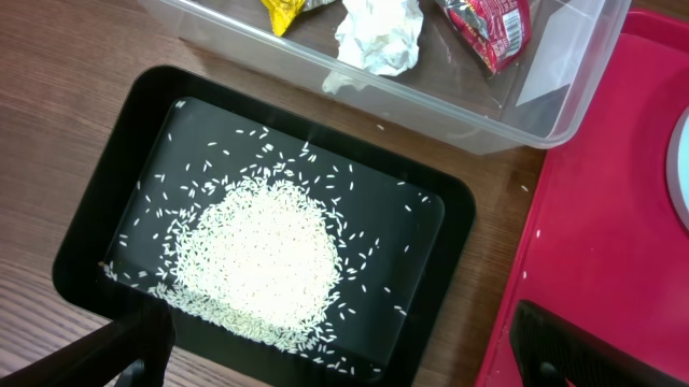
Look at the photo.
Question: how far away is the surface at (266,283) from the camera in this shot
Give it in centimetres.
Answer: 28.2 centimetres

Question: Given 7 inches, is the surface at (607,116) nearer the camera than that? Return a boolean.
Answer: False

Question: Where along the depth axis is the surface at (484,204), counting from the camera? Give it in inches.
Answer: 11.6 inches

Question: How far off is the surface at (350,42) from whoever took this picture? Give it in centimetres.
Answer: 26.9 centimetres

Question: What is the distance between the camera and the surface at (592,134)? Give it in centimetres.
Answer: 29.7 centimetres

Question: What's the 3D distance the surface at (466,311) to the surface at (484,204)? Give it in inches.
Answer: 3.5 inches

